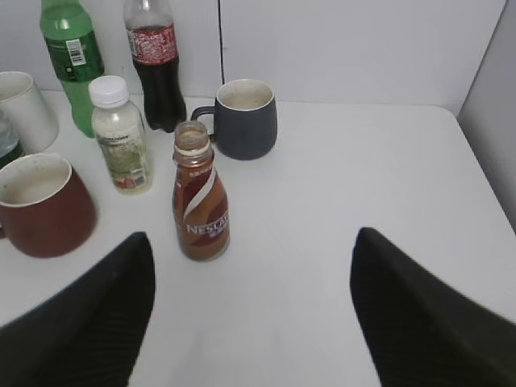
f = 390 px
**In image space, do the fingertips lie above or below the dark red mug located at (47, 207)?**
In the photo, the fingertips are below the dark red mug located at (47, 207).

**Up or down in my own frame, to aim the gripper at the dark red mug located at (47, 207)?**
Shift down.

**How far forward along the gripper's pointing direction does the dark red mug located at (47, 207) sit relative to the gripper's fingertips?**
Estimated 23.6 cm.

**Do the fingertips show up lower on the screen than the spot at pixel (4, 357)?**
No.

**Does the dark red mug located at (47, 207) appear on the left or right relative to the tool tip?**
That's left.

